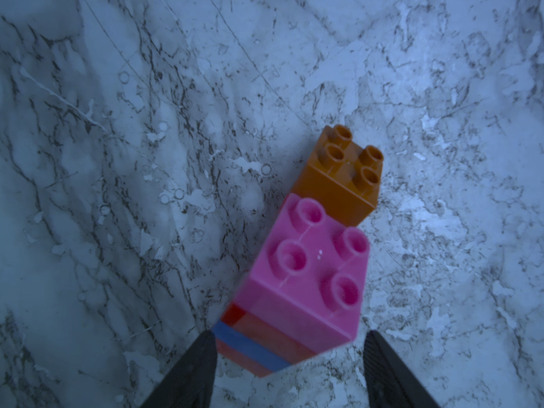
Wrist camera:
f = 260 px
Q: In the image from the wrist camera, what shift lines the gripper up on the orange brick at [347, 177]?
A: 2.4cm right, 5.0cm up.
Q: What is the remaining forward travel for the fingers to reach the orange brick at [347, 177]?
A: 2.9cm.
